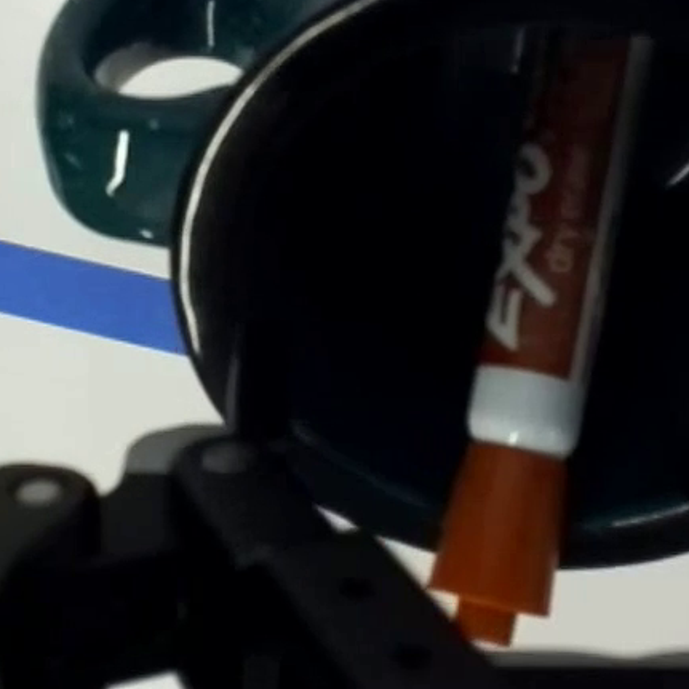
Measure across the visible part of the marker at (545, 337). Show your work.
True span ≈ 1.6 cm
Edges: (485, 325), (591, 347)
Apparent span = √((591 - 485)² + (347 - 325)²) = 108 px
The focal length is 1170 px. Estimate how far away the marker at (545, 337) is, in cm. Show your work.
Depth = focal length × true span / apparent span = 1170 × 1.6 / 108 = 17.3 cm
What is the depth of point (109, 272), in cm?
29.0
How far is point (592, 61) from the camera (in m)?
0.179
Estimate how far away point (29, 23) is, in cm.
25.3
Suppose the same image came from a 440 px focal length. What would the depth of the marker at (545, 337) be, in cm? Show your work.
Depth = focal length × true span / apparent span = 440 × 1.6 / 108 = 6.5 cm
